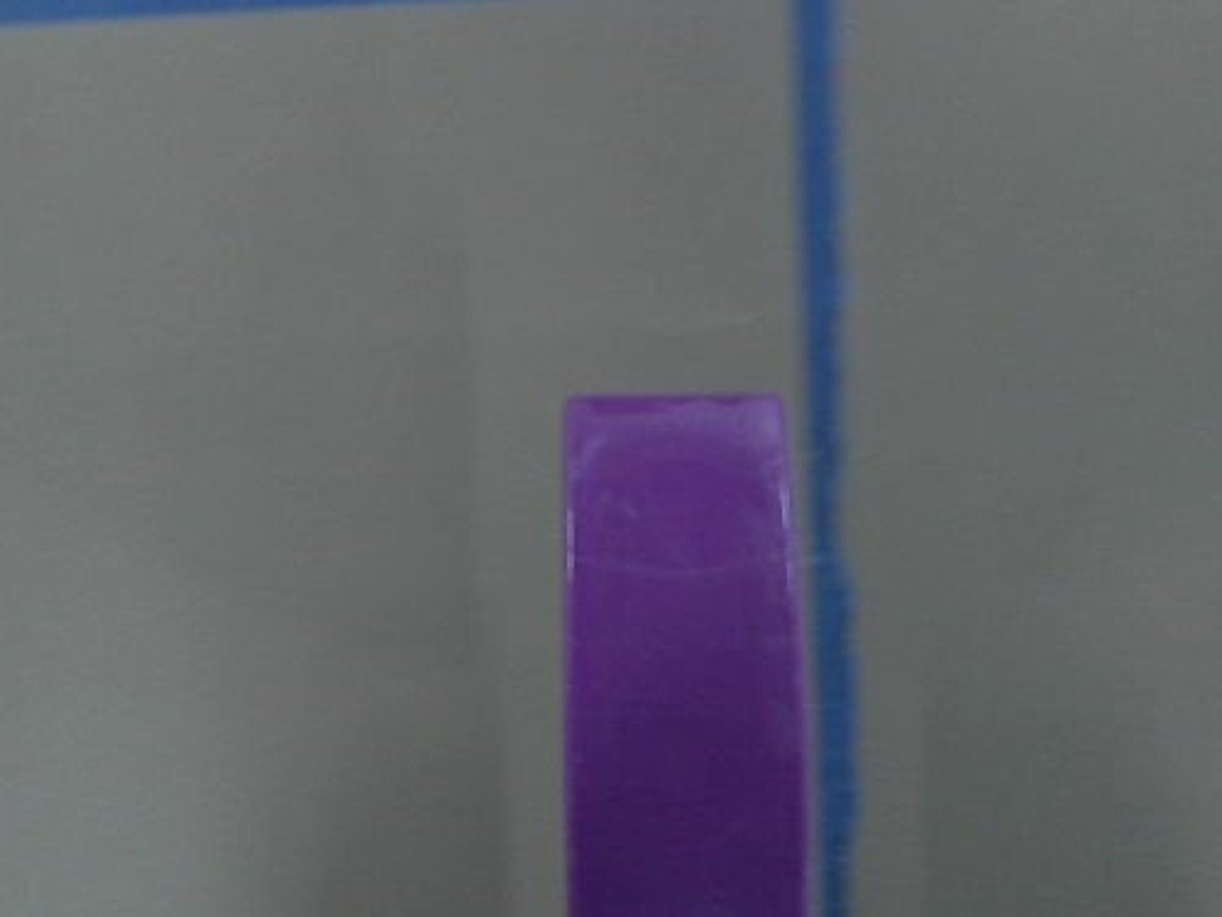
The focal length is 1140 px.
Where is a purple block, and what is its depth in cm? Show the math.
Location: (685, 641)
Opposite edges: (568, 689), (800, 686)
Size in the image = sqrt((800 - 568)^2 + (689 - 686)^2) = 232 px
True size: about 3.2 cm
Distance from the camera = focal length * true size / size in the image = 1140 * 3.2 / 232 = 15.7 cm
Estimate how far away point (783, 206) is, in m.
0.26
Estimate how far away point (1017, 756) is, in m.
0.27
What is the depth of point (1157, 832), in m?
0.27
